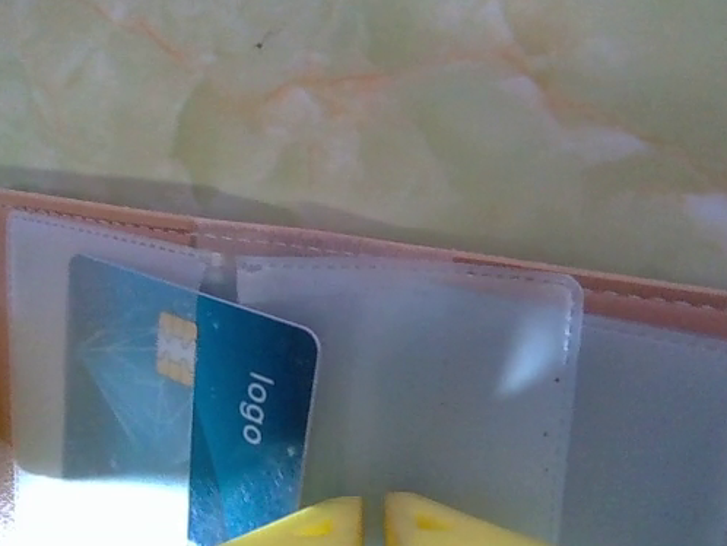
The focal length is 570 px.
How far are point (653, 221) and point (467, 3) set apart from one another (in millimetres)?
41

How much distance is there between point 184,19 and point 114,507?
97 mm

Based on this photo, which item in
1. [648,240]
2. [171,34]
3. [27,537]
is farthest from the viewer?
[27,537]

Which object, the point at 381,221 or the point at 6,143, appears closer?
the point at 381,221

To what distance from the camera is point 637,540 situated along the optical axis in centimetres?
8.5

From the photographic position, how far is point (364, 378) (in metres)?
0.095

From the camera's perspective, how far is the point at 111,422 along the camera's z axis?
0.372ft

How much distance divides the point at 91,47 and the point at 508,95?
0.252 ft

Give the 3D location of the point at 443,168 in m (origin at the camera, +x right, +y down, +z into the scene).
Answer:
(0.012, -0.016, 0.089)

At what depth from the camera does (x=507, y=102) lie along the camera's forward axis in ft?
0.278

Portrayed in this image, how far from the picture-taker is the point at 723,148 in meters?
0.077

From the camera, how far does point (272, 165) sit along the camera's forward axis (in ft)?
0.321

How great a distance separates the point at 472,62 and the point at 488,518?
73 millimetres

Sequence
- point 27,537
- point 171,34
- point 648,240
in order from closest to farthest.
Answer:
point 648,240 < point 171,34 < point 27,537

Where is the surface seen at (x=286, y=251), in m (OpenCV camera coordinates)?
(-0.013, -0.004, 0.097)

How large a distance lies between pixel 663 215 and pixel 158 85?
0.086 metres

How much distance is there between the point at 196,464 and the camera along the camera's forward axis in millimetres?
107

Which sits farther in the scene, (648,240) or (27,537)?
(27,537)

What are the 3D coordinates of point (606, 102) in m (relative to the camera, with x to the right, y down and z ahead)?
(0.034, -0.024, 0.080)

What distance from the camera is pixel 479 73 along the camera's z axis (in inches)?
3.36

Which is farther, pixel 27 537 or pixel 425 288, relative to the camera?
pixel 27 537

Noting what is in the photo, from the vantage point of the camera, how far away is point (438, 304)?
3.53 inches
